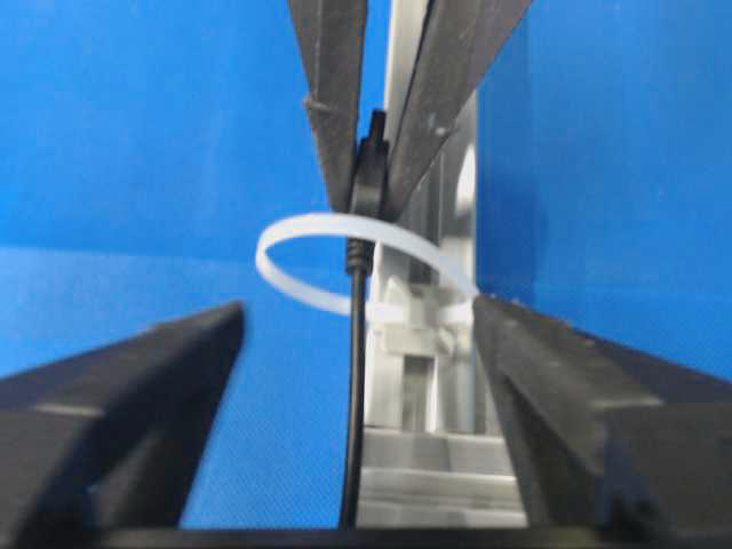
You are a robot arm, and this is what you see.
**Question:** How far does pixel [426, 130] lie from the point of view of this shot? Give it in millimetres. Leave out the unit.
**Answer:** 157

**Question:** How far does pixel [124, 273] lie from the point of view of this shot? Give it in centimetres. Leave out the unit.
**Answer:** 24.1

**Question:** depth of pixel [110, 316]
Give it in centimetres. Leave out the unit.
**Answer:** 23.4

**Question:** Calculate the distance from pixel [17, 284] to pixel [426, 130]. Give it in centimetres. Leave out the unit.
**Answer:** 15.4

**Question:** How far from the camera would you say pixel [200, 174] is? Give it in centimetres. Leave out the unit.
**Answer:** 25.8

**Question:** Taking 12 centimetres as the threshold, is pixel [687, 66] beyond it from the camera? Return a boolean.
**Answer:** true

